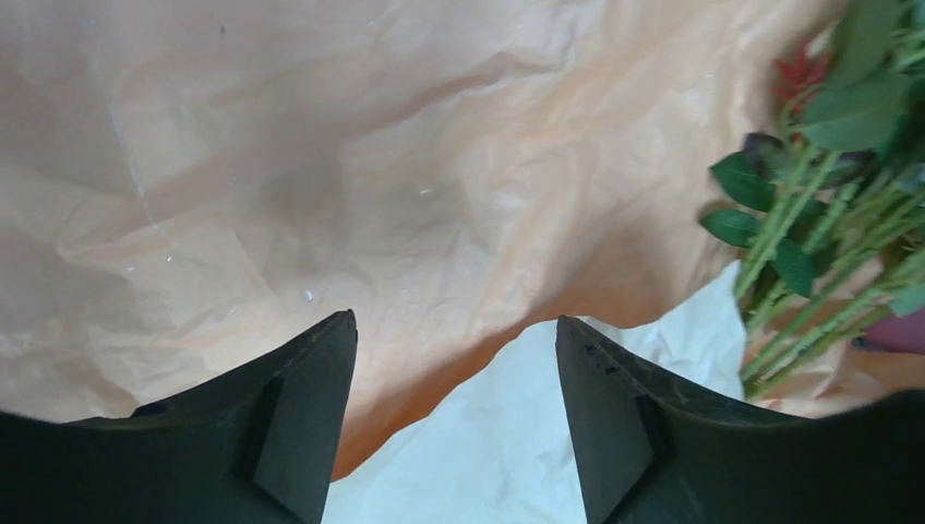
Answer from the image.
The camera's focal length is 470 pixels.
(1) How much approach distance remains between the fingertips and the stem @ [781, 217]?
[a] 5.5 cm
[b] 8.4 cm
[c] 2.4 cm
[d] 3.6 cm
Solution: b
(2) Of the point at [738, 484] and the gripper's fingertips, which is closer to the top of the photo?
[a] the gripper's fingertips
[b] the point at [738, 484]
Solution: a
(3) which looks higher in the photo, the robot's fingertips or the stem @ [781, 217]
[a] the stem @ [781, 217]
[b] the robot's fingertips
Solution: a
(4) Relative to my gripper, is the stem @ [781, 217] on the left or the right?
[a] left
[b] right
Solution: b
